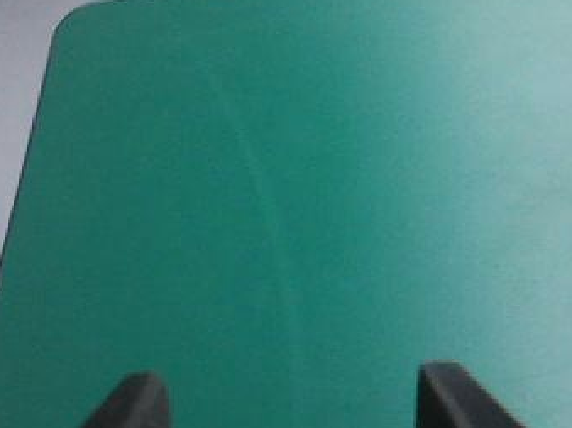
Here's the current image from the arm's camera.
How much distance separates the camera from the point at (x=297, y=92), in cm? 55.9
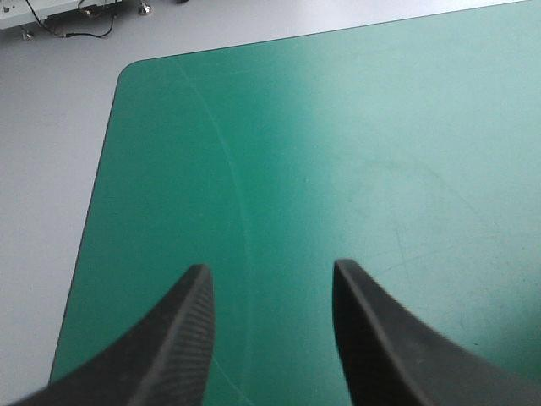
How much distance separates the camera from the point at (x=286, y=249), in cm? 43.6
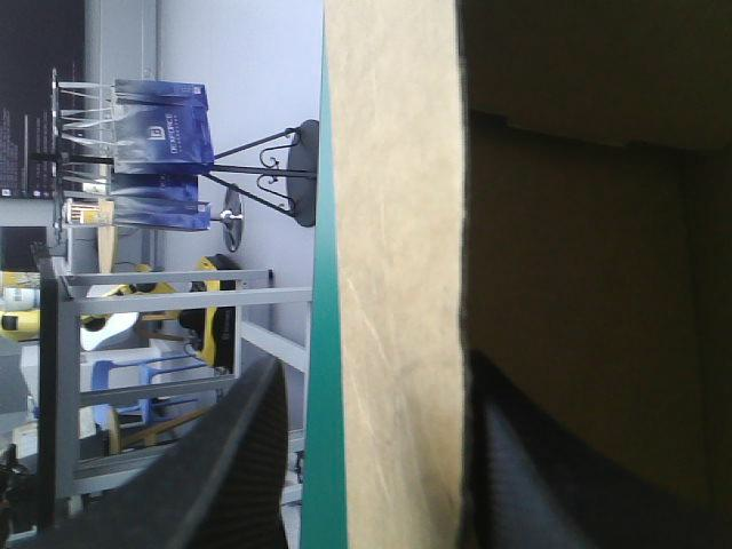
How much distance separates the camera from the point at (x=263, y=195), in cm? 302.3
